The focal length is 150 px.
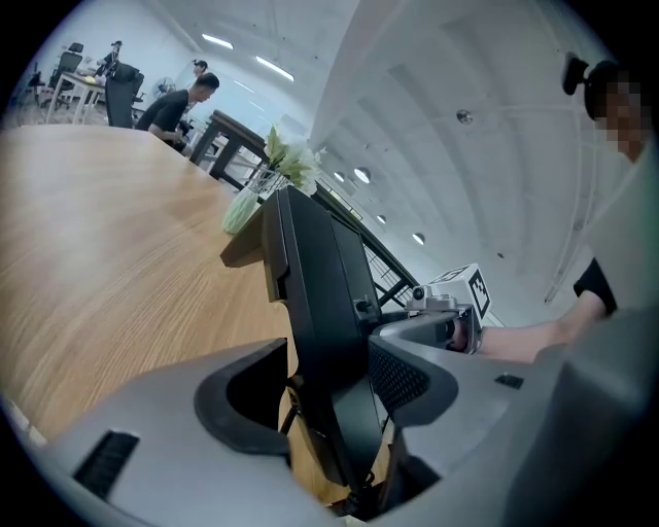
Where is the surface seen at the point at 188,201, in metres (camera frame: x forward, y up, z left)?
(0.322, 0.172, 0.379)

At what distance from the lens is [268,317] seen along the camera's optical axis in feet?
0.880

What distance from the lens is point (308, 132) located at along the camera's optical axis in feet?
12.470

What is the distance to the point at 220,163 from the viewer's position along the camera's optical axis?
575mm

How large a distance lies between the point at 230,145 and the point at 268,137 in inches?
19.00

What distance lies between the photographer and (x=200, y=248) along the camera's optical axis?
25.9 cm

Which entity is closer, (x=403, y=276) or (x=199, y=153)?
(x=199, y=153)

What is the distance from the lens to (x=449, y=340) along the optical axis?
135mm

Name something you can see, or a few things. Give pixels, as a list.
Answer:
- telephone (324, 309)

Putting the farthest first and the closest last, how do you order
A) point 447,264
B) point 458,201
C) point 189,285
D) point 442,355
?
point 447,264 > point 458,201 > point 189,285 > point 442,355

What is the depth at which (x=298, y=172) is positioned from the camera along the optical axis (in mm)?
339

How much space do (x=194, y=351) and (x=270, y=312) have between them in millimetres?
152

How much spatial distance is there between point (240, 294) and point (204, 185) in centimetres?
48.0

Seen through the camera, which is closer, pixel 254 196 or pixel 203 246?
pixel 203 246

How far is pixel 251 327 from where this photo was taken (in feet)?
0.747

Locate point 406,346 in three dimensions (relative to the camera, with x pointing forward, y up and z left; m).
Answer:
(0.086, -0.052, -0.049)

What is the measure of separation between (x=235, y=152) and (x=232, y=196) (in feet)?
0.820

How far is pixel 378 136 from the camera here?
10.945 feet
